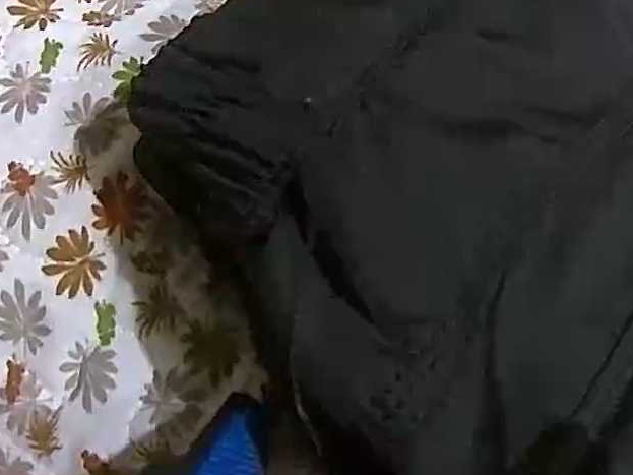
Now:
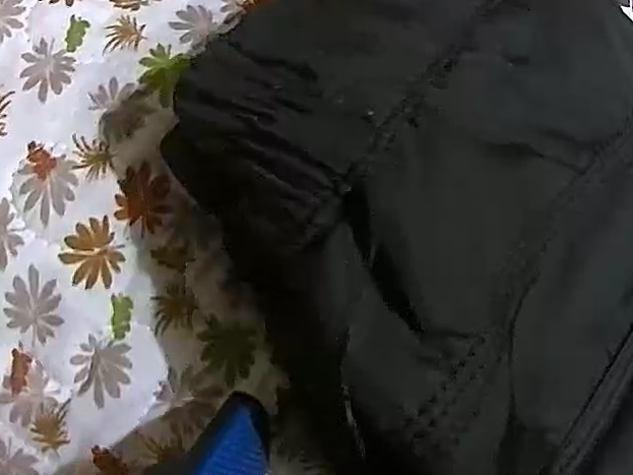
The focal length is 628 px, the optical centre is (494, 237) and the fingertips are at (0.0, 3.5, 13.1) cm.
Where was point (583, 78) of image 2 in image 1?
[572, 51]
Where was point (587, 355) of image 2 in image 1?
[589, 337]
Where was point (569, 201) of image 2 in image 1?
[557, 178]
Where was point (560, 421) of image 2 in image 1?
[559, 409]
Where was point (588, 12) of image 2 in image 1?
out of view
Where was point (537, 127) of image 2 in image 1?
[520, 104]
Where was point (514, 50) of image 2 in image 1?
[489, 26]
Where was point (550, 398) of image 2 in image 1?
[547, 384]
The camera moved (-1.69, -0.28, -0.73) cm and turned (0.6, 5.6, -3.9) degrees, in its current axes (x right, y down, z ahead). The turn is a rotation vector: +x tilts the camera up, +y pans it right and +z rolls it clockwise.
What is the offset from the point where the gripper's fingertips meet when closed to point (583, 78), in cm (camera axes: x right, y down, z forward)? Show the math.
In image 1: (572, 51)
Lens distortion: small
Without the rotation = (572, 51) rotated by (-0.6, -5.6, 3.9) degrees = (522, 63)
Parallax in x = 522 - 583 = -61 px
Pixels from centre = 522 - 494 = 28 px
Depth = (focal length * move right - pixels from centre * move ahead) / parallax = (628 * (-1.69) - 28 * (-0.73)) / (-61) = (-1061.32 - (-20.44)) / (-61) = -1040.88 / (-61) = 17.1 cm
Right of the camera = (x - centre x) * depth / focal length = (583 - 494) * 17.1 / 628 = 2.4 cm
Down from the camera = (y - centre y) * depth / focal length = (78 - 237) * 17.1 / 628 = -4.3 cm
Offset = (right, down, depth) - fingertips = (2.4, -4.3, 17.1) - (0.0, 3.5, 13.1) = (2.4, -7.8, 4.0) cm
Between the fingers? no
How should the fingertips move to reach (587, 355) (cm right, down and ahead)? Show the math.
In image 1: (589, 337)
Lens distortion: small
Without the rotation = (589, 337) rotated by (-0.6, -5.6, 3.9) degrees = (520, 347)
Parallax in x = 520 - 587 = -67 px
Pixels from centre = 520 - 494 = 26 px
Depth = (focal length * move right - pixels from centre * move ahead) / parallax = (628 * (-1.69) - 26 * (-0.73)) / (-67) = (-1061.32 - (-18.98)) / (-67) = -1042.34 / (-67) = 15.6 cm
Right of the camera = (x - centre x) * depth / focal length = (587 - 494) * 15.6 / 628 = 2.3 cm
Down from the camera = (y - centre y) * depth / focal length = (355 - 237) * 15.6 / 628 = 2.9 cm
Offset = (right, down, depth) - fingertips = (2.3, 2.9, 15.6) - (0.0, 3.5, 13.1) = (2.3, -0.6, 2.5) cm
Between the fingers? no
